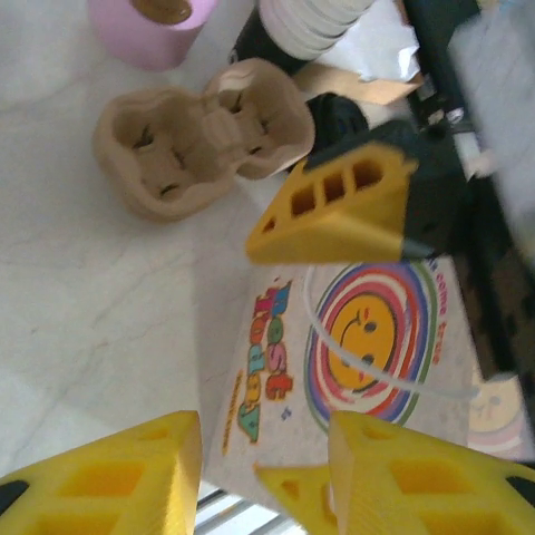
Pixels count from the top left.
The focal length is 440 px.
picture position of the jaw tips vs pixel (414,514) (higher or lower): Higher.
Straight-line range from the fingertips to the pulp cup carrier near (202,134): 325 mm.
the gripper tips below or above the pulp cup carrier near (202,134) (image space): Below.
